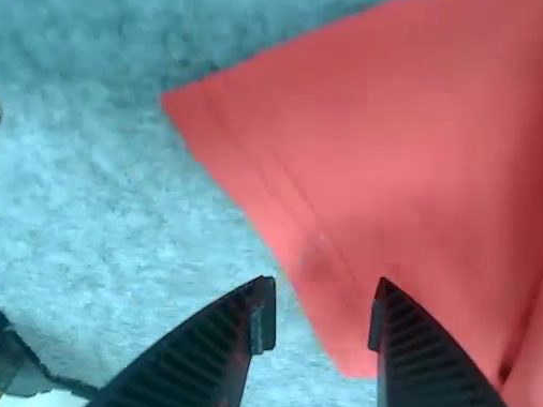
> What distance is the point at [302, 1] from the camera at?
0.096m
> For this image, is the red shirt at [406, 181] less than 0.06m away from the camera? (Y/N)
N
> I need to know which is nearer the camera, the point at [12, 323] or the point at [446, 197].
The point at [446, 197]
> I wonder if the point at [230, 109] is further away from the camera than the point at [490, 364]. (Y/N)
N
